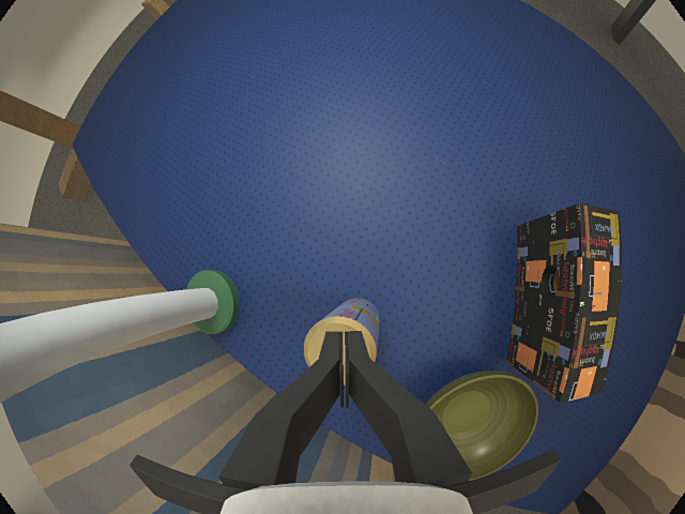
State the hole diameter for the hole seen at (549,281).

3.4 cm.

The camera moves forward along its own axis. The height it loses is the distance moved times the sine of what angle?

80 degrees.

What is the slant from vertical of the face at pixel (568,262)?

0 degrees.

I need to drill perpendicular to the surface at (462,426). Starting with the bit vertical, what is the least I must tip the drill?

1 degree.

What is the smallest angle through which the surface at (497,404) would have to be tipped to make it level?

29 degrees.

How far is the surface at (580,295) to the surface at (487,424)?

22.4 cm.

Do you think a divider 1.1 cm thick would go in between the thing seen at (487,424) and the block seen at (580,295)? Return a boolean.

False

